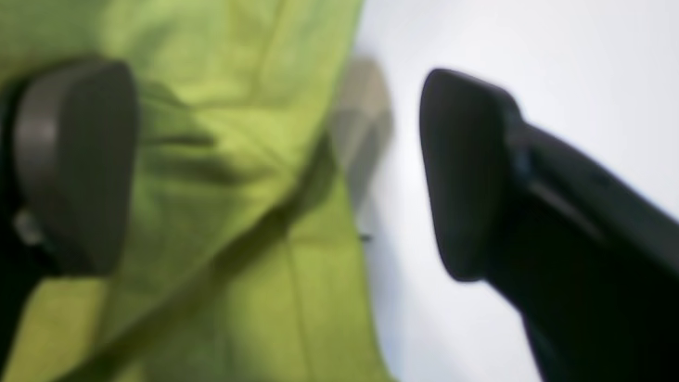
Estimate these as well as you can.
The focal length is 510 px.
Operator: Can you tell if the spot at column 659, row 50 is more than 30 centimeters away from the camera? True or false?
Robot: false
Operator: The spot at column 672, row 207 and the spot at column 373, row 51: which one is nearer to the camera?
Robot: the spot at column 373, row 51
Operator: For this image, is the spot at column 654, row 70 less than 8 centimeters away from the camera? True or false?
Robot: false
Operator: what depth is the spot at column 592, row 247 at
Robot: roughly 6.7 centimeters
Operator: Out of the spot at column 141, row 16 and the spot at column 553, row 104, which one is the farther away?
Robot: the spot at column 553, row 104
